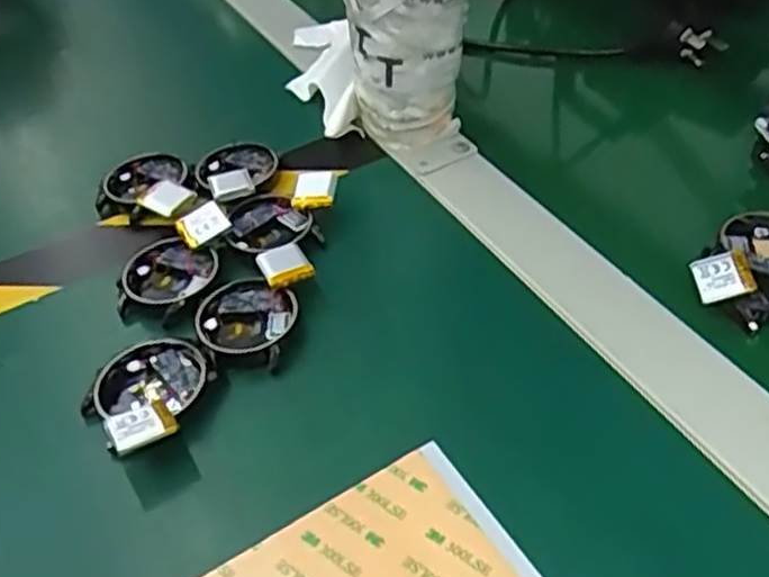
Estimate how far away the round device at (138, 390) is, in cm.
32.2
